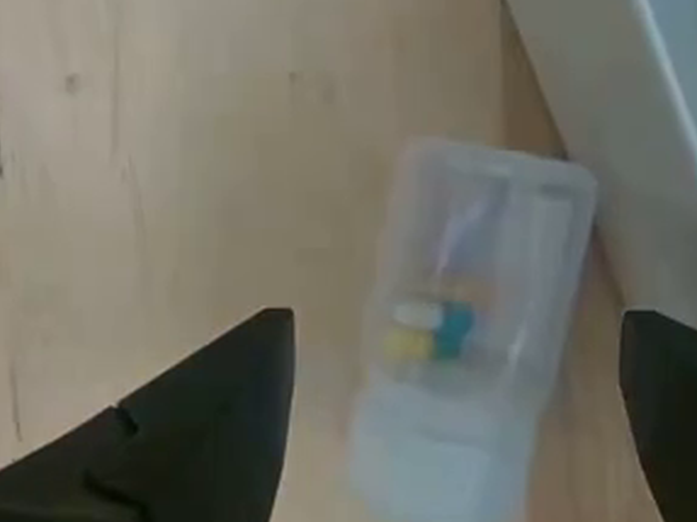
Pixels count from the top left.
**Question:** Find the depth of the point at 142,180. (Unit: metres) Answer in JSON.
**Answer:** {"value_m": 0.143}

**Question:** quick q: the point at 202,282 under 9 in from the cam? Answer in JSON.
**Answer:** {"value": true}

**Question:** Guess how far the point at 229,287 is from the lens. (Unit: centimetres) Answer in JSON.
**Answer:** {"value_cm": 14.8}

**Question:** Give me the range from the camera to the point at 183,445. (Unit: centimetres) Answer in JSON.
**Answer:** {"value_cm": 6.8}

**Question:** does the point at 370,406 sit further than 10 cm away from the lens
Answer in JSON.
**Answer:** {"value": true}

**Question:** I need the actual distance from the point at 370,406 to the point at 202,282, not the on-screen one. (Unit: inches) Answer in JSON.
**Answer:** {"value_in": 1.6}

